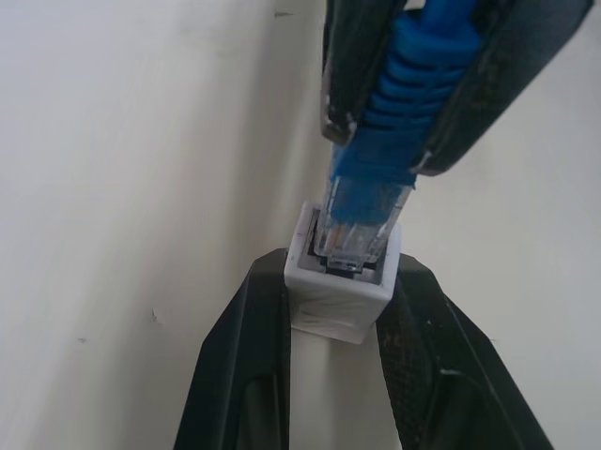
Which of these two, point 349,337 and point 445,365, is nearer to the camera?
point 445,365

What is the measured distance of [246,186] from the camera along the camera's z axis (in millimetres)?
119

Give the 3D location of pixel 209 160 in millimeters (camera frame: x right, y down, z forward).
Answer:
(-29, -22, 122)

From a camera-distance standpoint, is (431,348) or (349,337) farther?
(349,337)

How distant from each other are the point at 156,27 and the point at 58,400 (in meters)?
0.131

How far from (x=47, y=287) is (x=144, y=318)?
29mm

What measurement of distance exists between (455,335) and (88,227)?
0.337ft

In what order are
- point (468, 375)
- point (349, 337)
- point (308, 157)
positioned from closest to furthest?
point (468, 375), point (349, 337), point (308, 157)

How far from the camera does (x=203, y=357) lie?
0.062 m

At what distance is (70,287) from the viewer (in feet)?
0.340

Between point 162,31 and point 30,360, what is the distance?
121mm

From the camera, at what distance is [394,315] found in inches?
2.87

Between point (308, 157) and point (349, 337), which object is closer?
point (349, 337)

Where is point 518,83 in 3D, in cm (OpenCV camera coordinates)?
(2.8, -1.9, 4.7)

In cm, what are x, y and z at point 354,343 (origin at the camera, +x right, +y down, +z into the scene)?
(1.4, 3.0, 9.7)

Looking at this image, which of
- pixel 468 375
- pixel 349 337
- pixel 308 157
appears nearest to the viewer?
pixel 468 375

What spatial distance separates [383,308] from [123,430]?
0.235 feet

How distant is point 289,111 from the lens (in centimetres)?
13.2

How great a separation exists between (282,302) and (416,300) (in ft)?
0.081

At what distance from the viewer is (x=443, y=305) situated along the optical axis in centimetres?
6.8

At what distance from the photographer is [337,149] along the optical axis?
56mm

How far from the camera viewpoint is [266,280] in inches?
2.93

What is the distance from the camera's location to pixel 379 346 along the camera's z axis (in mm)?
82
